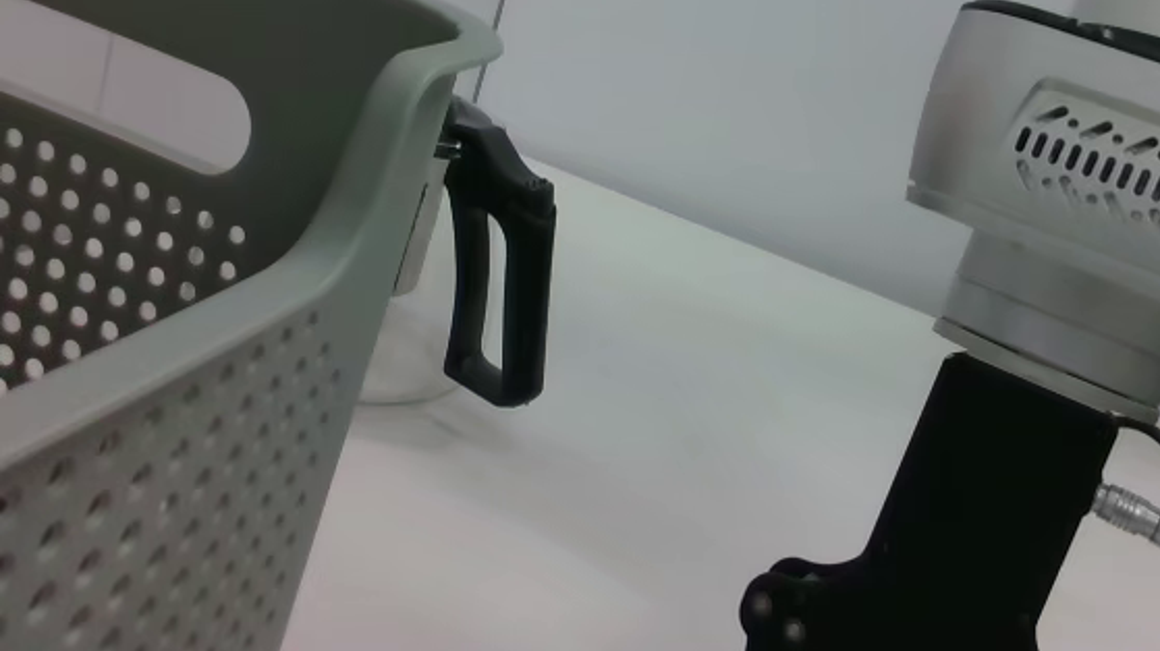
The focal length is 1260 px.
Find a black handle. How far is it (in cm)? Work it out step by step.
Position in the image: (490, 181)
Opposite edges: (497, 126), (502, 406)
Size in pixels = √((502 - 497)² + (406 - 126)²) = 280 px
Real size ≈ 10.9 cm
Distance from the camera = focal length × real size / size in pixels = 1260 × 10.9 / 280 = 49.0 cm
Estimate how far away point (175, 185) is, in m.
0.328
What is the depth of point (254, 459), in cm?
23.6
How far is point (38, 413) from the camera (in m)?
0.154
